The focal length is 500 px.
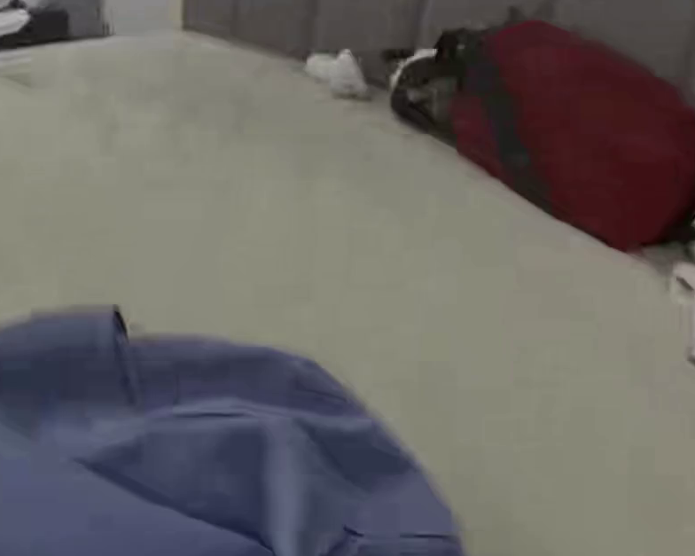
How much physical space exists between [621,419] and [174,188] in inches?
11.49

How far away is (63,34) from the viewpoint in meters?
2.178

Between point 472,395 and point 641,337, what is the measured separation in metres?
0.166

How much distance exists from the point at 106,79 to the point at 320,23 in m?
0.316

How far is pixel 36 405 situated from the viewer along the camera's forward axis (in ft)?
0.486

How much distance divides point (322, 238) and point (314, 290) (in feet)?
0.181

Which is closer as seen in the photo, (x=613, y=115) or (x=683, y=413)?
(x=683, y=413)

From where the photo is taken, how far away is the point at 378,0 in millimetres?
615

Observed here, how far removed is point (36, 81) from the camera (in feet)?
1.587

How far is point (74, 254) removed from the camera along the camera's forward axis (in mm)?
231

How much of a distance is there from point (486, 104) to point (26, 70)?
53.6 centimetres

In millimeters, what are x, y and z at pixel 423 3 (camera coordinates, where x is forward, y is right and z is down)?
(584, 101, -346)

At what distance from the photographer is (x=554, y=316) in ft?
0.953

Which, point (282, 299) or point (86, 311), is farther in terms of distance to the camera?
point (282, 299)

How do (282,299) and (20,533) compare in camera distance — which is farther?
(282,299)

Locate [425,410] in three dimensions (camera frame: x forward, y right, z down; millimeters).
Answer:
(200, 32, 53)

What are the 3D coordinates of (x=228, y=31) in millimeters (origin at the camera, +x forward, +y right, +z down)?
(778, -186, -420)

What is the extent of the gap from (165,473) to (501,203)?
360mm

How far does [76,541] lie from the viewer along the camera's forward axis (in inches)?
4.43

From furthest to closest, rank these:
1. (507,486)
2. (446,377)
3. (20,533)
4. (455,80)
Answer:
(455,80) → (446,377) → (507,486) → (20,533)

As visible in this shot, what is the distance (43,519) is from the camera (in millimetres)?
114

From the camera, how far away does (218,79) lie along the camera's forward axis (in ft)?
1.843

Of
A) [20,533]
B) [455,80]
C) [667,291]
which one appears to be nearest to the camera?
[20,533]
